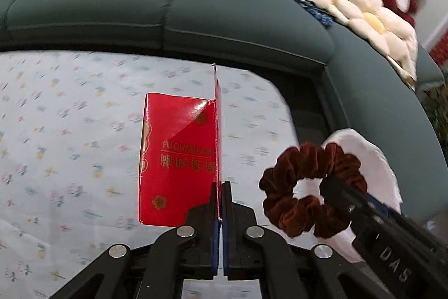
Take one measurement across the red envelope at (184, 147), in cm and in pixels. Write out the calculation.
Physical span ≈ 4.8 cm
Opposite edges: (141, 147), (219, 147)
Apparent span = 219 - 141 = 78 px
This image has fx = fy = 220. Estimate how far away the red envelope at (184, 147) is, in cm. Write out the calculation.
Distance from the camera = focal length · physical span / apparent span = 220 · 4.8 / 78 = 13.5 cm
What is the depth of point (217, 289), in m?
0.210
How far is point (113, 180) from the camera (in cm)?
24.8
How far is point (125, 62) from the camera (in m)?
0.356
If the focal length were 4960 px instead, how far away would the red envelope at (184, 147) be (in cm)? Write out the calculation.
Distance from the camera = focal length · physical span / apparent span = 4960 · 4.8 / 78 = 305.2 cm
